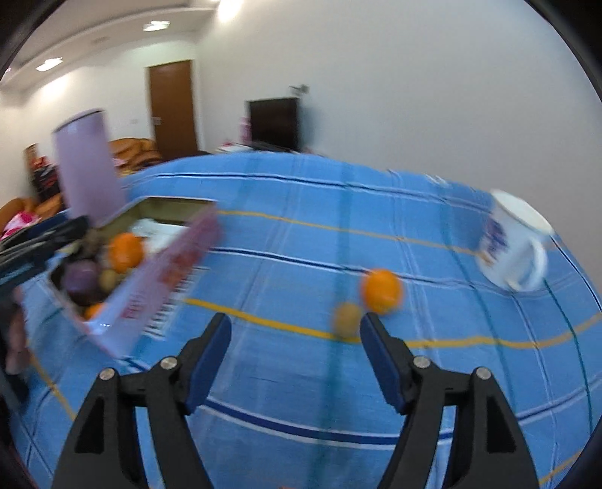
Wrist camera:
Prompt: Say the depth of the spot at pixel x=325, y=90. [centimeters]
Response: approximately 133.4 cm

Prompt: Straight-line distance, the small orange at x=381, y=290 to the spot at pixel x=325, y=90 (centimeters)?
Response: approximately 169.8 cm

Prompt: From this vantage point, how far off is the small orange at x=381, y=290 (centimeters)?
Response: approximately 17.4 cm

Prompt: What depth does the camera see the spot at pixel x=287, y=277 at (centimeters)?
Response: approximately 21.9 cm

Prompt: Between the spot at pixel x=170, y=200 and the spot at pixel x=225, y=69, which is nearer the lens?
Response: the spot at pixel x=170, y=200

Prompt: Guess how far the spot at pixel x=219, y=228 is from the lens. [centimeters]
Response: approximately 26.0 cm

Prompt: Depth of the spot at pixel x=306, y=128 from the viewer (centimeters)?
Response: approximately 165.6 cm

